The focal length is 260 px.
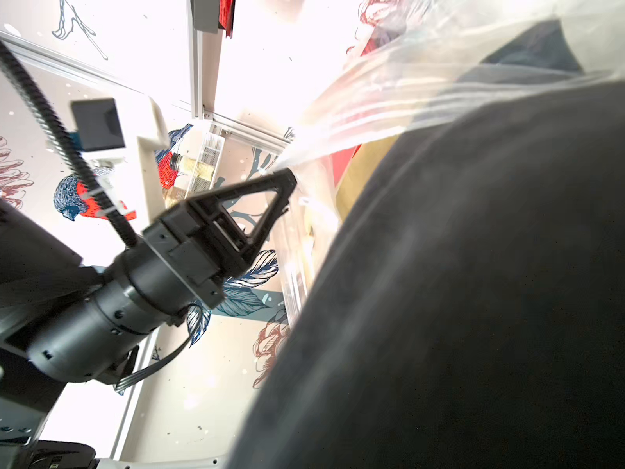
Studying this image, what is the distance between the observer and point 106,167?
0.616ft

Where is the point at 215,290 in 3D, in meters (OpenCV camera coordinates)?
(-0.063, 0.034, 0.178)

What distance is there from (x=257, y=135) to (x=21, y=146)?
1.923 feet

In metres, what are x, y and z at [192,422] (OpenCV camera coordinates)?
(-0.299, 0.441, 0.689)

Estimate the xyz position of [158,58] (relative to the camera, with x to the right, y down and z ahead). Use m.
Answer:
(-0.403, -0.433, 0.718)

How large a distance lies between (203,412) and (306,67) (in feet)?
2.864

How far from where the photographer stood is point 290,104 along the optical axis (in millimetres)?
798

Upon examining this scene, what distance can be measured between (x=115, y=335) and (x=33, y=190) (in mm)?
764

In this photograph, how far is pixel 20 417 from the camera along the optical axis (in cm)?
18.6

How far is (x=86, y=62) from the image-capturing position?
75.9cm

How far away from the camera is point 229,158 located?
2.900ft

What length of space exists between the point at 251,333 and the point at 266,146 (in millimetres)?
571

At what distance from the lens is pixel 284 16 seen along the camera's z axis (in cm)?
58.1

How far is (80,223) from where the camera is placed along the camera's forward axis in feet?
2.326

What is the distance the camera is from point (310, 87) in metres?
0.733

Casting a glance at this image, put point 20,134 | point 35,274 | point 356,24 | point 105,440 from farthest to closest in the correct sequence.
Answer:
1. point 20,134
2. point 105,440
3. point 356,24
4. point 35,274

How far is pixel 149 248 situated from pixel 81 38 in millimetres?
834

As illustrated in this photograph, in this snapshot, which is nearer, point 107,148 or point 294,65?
point 107,148

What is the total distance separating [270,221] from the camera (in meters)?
0.220

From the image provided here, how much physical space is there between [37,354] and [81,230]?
0.676 m

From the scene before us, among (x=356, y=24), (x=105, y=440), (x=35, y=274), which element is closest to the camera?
(x=35, y=274)

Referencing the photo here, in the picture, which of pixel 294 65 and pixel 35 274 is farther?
pixel 294 65
